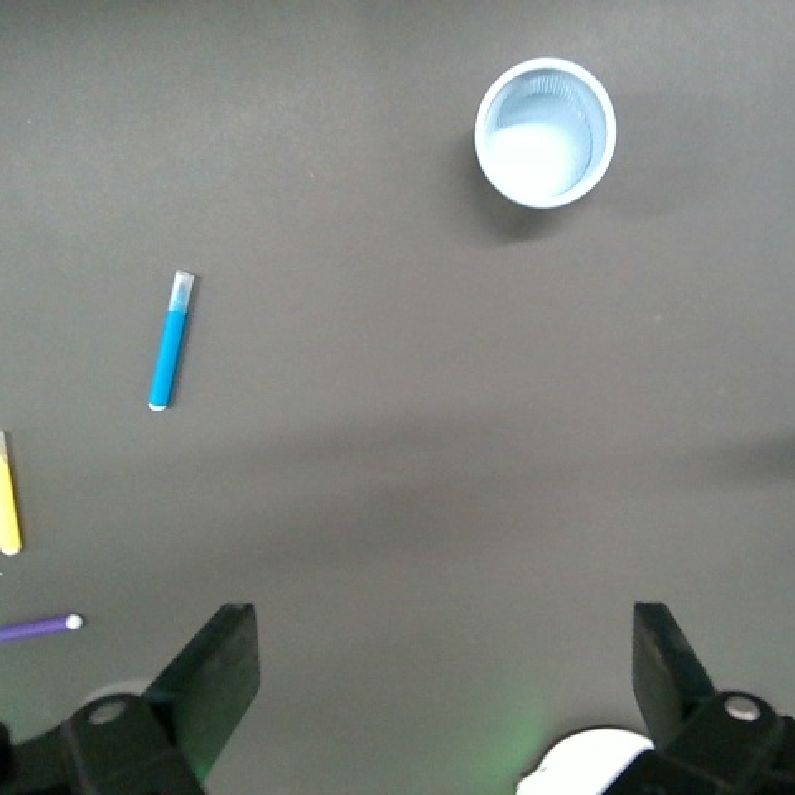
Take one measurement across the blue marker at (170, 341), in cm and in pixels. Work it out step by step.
Real size ≈ 13.0 cm
Edges: (158, 409), (184, 273)
Apparent size = √((184 − 158)² + (409 − 273)²) = 138 px
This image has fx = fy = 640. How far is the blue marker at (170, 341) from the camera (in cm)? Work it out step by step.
Distance from the camera = focal length × real size ÷ apparent size = 640 × 13.0 ÷ 138 = 60.3 cm
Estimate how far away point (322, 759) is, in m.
0.716
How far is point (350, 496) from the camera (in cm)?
61.2
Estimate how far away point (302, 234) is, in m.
0.541
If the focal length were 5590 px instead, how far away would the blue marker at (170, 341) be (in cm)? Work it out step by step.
Distance from the camera = focal length × real size ÷ apparent size = 5590 × 13.0 ÷ 138 = 526.6 cm
